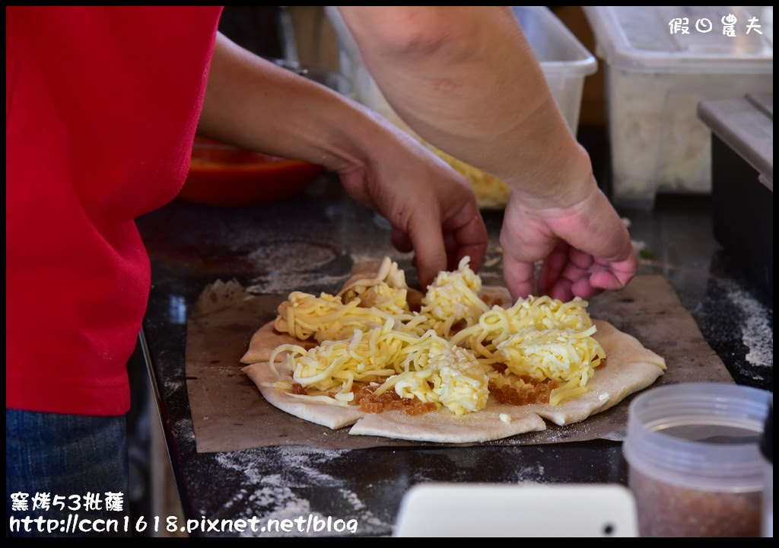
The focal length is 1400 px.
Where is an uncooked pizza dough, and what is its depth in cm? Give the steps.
Pixel: (444, 422)
Edge pixels: (260, 390), (662, 372)
Size in pixels = sqrt((662 - 260)**2 + (390 - 372)**2) = 402 px
Physical size ~ 29.6 cm
Distance from the camera = focal length * physical size / size in pixels = 1400 * 29.6 / 402 = 103.1 cm
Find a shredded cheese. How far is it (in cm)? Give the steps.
Pixel: (434, 342)
Edge pixels: (280, 346), (602, 348)
Size in pixels = sqrt((602 - 280)**2 + (348 - 346)**2) = 322 px
Physical size ~ 25.0 cm
Distance from the camera = focal length * physical size / size in pixels = 1400 * 25.0 / 322 = 108.7 cm
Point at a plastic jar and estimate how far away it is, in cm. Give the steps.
Pixel: (697, 459)
Edge pixels: (695, 536), (699, 383)
Size in pixels = sqrt((699 - 695)**2 + (536 - 383)**2) = 153 px
Physical size ~ 8.6 cm
Distance from the camera = focal length * physical size / size in pixels = 1400 * 8.6 / 153 = 78.7 cm
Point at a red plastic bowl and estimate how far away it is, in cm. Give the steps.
Pixel: (242, 176)
Edge pixels: (188, 174), (316, 178)
Size in pixels = sqrt((316 - 188)**2 + (178 - 174)**2) = 128 px
Physical size ~ 13.1 cm
Distance from the camera = focal length * physical size / size in pixels = 1400 * 13.1 / 128 = 143.3 cm
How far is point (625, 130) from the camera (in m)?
1.43
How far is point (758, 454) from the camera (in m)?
0.77
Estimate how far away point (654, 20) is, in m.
1.47
